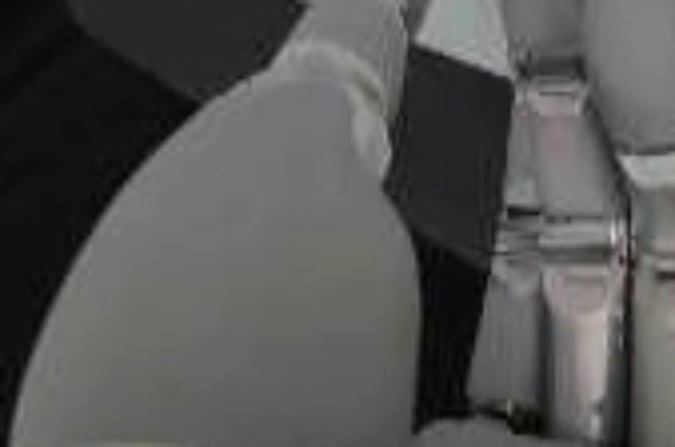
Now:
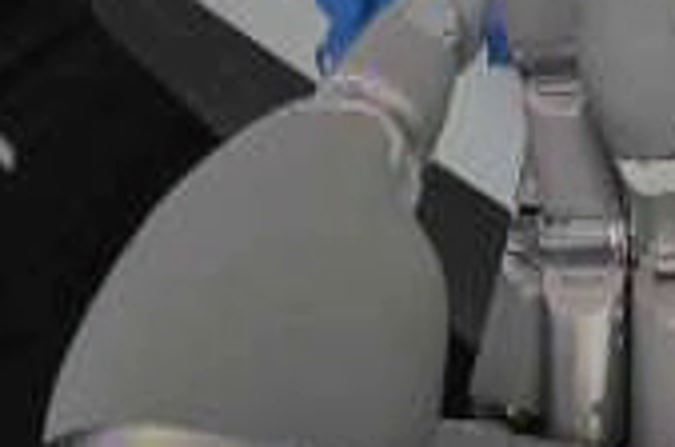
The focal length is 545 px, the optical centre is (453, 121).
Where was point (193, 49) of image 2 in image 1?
[191, 19]
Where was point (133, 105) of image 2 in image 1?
[119, 120]
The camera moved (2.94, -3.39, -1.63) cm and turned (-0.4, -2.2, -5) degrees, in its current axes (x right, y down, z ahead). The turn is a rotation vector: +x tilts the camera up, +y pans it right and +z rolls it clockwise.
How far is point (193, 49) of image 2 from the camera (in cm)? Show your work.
Match in image 1: (191, 19)
Lens distortion: too large to triangulate
Depth by eye: about 39.1 cm
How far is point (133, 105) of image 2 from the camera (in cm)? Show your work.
Match in image 1: (119, 120)
Lens distortion: too large to triangulate
Depth by eye: about 88.8 cm
